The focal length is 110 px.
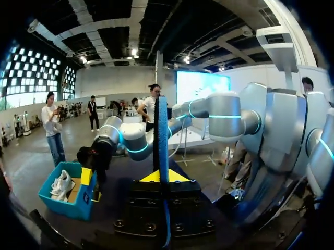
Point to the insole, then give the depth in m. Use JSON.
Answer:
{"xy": [161, 130], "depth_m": 0.088}

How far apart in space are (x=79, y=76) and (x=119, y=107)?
193.44 inches

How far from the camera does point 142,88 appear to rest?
24.916ft

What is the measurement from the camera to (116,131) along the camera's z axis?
0.409 m

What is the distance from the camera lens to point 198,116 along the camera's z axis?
47.2 centimetres

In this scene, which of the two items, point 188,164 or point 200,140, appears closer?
point 188,164

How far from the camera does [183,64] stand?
296.05 inches

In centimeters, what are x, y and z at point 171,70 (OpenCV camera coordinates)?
(43.2, -427.9, 742.1)

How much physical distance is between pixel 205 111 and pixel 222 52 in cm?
756.8

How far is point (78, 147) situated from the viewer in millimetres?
2628

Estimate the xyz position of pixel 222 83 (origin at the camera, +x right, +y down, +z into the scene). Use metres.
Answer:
(1.079, -0.824, 1.778)

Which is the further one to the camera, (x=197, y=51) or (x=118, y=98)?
(x=118, y=98)

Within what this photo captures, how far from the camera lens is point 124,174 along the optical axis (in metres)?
0.717

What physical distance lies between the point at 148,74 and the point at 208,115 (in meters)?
8.226

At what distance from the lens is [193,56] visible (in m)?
6.486

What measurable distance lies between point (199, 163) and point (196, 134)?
1534 millimetres

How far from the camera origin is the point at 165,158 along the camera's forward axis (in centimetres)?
8.8

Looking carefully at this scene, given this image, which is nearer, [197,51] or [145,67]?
[197,51]
